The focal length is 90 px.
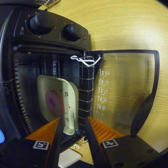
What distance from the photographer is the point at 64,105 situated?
18.8cm

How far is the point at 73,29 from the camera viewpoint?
0.120 metres

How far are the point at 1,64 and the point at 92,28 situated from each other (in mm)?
216

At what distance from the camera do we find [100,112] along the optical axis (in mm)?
229

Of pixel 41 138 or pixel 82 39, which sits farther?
pixel 82 39

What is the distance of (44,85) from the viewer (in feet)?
0.699

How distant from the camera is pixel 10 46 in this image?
0.066 meters

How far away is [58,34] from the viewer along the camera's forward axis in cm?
11.4

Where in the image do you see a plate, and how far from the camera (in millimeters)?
[57,104], 199 millimeters

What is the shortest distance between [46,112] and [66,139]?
0.355ft

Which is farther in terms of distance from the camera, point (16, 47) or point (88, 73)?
point (88, 73)

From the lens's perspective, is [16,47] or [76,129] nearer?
[16,47]

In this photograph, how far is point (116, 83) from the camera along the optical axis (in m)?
0.195

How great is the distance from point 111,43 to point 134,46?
0.173ft

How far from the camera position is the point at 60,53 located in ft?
0.443

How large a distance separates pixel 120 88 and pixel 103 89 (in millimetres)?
42

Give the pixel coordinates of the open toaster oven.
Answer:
[47,62]

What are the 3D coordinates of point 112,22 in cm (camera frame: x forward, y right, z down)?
(16.0, 7.4, -16.5)

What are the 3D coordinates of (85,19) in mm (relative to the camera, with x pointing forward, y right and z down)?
(188, 13, -202)
